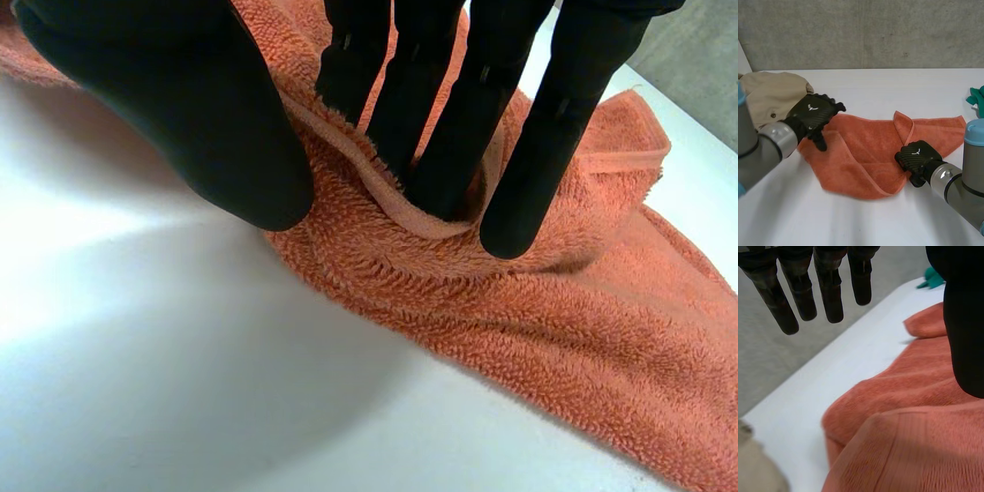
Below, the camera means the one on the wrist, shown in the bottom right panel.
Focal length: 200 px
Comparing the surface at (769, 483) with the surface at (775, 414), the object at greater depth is the surface at (775, 414).
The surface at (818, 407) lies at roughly 381 millimetres from the camera.
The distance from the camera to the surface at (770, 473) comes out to 233 millimetres.
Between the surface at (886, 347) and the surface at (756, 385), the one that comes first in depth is the surface at (886, 347).
